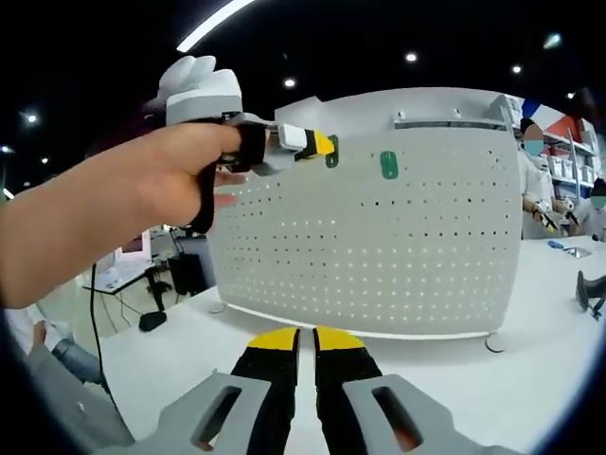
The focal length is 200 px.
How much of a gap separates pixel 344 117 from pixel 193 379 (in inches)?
119.79

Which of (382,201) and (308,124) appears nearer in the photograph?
(382,201)

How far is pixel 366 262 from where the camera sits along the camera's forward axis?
1.077 feet

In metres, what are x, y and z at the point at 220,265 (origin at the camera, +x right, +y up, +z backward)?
(-0.238, -0.087, -0.515)

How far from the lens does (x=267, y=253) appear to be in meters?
0.423

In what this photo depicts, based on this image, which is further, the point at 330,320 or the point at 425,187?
the point at 330,320

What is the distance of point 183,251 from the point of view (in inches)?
98.43

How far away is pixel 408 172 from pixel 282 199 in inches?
9.13

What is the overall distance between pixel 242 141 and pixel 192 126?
44mm

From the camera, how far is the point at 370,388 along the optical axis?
5.1 centimetres

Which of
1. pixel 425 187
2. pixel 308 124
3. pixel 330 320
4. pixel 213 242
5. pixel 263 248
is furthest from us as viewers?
pixel 308 124

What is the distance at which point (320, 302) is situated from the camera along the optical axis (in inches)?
15.28

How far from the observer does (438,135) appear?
23.1 centimetres

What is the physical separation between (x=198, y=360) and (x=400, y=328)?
401 mm

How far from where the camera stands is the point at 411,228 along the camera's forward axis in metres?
0.284

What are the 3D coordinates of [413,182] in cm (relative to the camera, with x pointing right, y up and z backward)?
(16.4, 8.0, -26.8)

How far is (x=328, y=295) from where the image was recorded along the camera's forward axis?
14.82 inches

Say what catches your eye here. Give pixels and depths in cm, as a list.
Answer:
- board [379,256]: 31.7 cm
